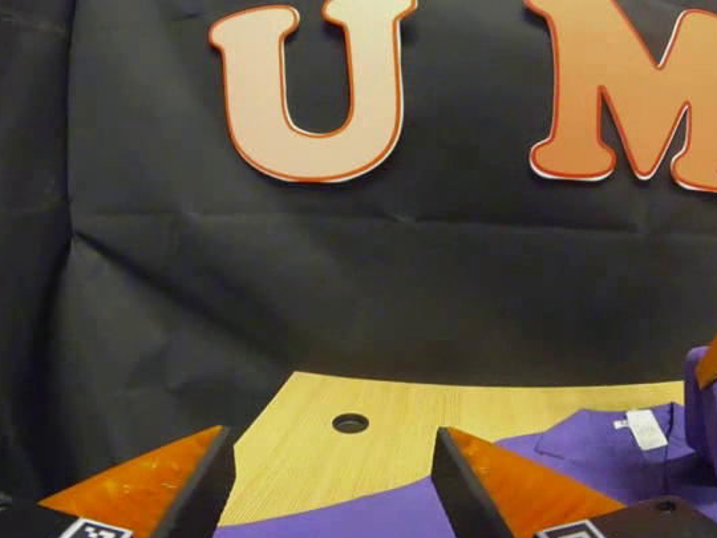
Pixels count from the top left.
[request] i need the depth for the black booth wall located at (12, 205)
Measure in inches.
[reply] about 21.0 inches
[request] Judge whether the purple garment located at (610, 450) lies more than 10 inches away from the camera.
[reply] yes
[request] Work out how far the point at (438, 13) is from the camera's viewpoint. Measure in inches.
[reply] about 19.3 inches
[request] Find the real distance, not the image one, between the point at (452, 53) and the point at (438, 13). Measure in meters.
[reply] about 0.073 meters
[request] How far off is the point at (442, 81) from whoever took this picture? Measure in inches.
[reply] about 20.8 inches
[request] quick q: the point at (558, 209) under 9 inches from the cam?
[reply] no
